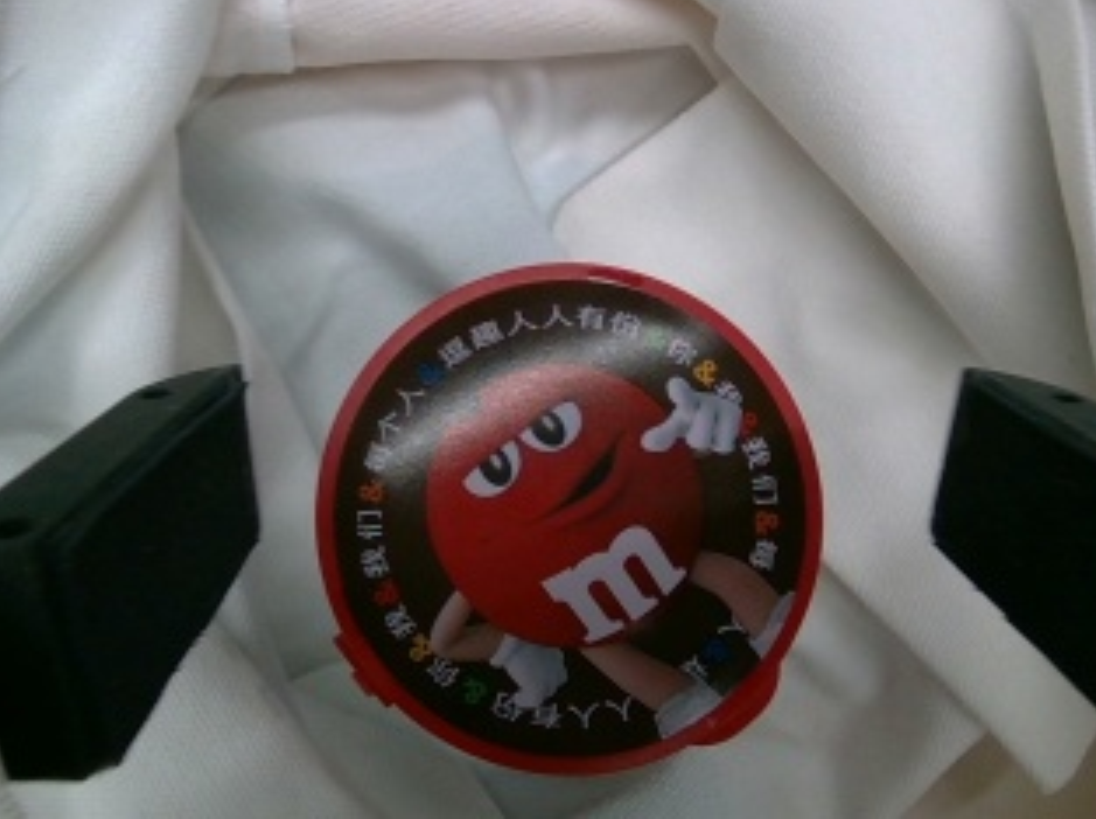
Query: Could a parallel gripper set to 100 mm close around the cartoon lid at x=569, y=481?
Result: Yes
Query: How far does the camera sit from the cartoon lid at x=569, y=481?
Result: 0.094 m
